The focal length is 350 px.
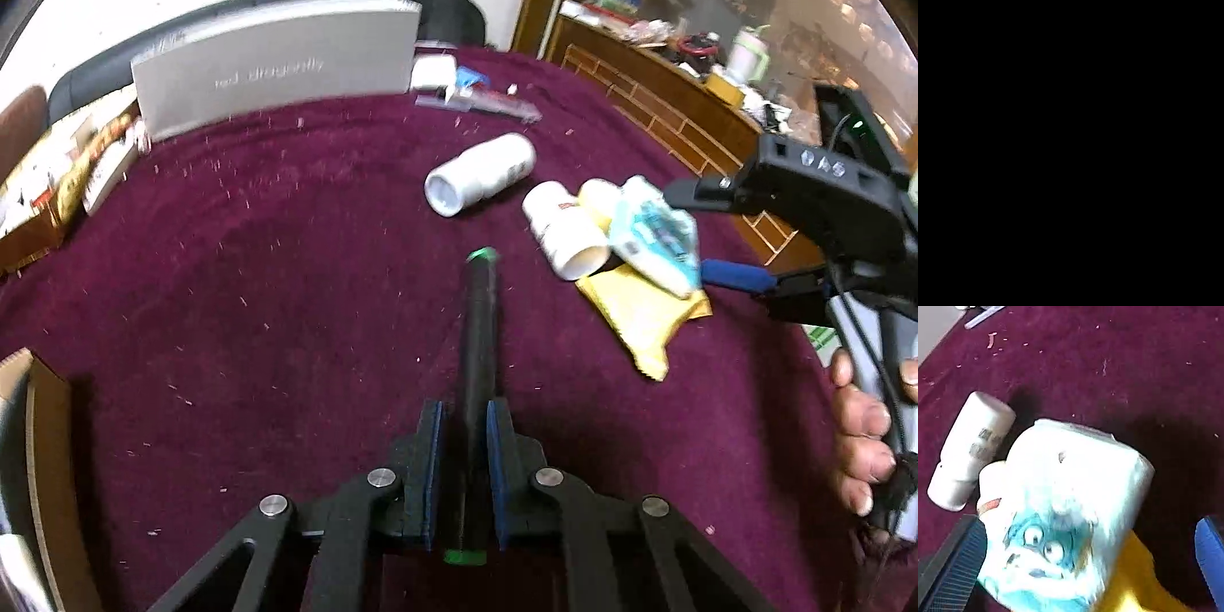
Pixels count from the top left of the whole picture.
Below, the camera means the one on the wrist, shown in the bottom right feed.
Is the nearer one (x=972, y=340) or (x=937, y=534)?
(x=937, y=534)

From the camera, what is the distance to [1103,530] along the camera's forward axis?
118 mm

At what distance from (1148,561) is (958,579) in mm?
77

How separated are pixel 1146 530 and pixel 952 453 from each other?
132mm

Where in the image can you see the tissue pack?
[1066,513]

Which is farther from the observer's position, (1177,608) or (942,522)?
(942,522)

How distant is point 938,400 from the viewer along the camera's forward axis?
1.040ft

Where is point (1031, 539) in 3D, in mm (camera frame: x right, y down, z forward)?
(-15, 31, 133)

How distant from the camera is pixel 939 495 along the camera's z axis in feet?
0.739

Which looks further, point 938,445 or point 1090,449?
point 938,445

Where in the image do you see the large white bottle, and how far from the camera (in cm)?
(970, 450), 21.0 cm

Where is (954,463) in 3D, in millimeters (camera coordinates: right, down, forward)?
(-74, 4, 216)

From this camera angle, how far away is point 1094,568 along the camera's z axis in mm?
117

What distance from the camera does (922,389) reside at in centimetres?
35.0

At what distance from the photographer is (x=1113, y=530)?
116 mm

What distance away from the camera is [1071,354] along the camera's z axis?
0.214m

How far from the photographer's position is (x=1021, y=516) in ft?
0.451

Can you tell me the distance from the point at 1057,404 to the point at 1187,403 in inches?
3.29
